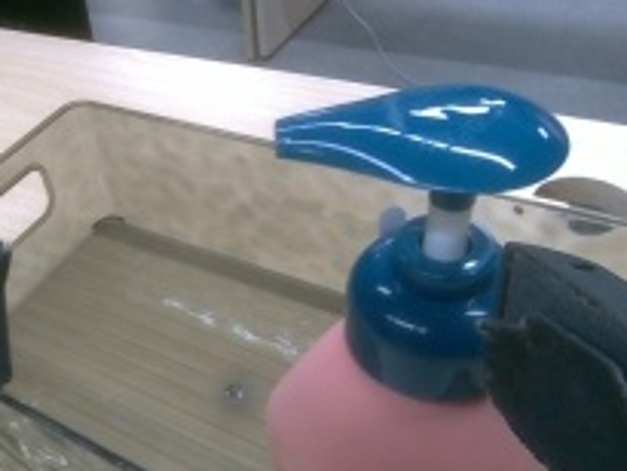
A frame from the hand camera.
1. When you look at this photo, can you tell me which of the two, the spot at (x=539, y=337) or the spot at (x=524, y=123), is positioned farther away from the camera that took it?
the spot at (x=524, y=123)
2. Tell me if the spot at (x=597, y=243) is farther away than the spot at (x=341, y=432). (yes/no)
yes
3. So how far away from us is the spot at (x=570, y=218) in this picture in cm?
25.2 cm
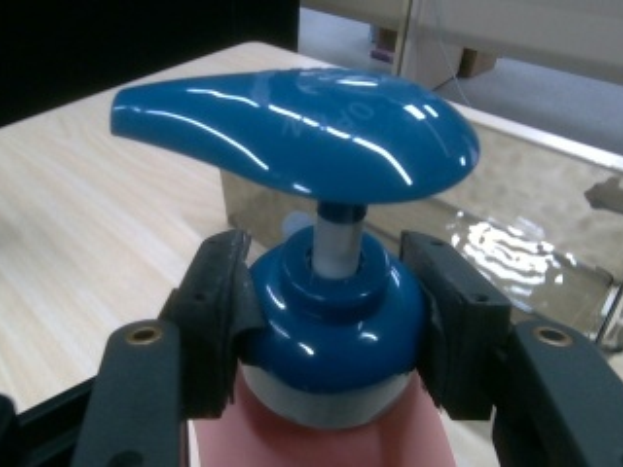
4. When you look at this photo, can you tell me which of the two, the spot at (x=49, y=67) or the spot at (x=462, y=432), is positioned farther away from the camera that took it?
the spot at (x=49, y=67)
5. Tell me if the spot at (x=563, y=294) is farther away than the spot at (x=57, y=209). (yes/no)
no
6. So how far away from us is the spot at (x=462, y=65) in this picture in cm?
203.7 cm
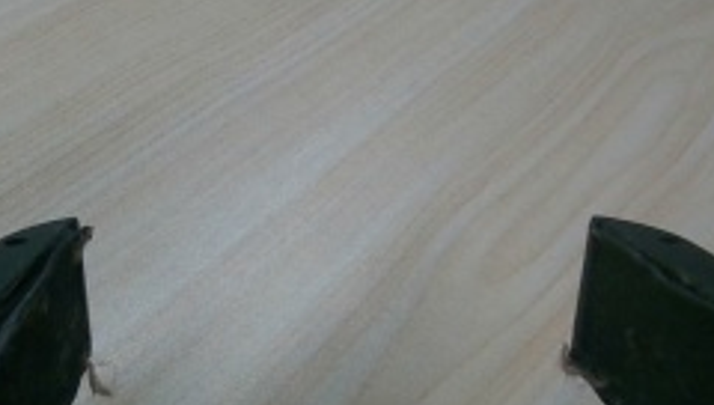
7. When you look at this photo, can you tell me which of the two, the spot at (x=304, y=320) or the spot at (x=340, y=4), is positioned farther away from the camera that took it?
the spot at (x=340, y=4)
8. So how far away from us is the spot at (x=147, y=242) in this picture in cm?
13.3 cm
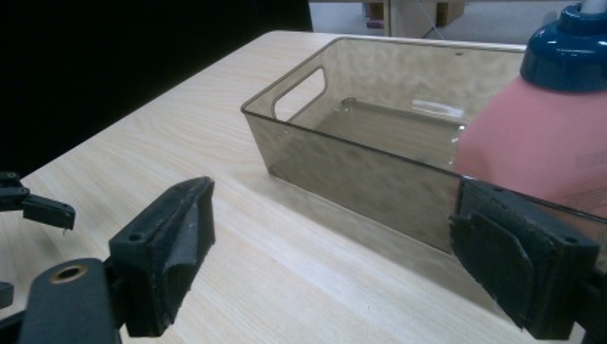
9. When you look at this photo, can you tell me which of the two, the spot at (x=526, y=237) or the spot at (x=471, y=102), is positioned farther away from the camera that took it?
the spot at (x=471, y=102)
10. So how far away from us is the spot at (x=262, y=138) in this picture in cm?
26.9 cm
